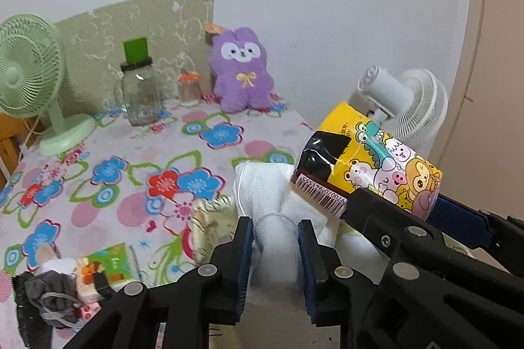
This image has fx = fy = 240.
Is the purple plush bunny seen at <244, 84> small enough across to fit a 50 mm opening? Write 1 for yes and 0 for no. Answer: 0
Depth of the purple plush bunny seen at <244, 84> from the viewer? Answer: around 508 mm
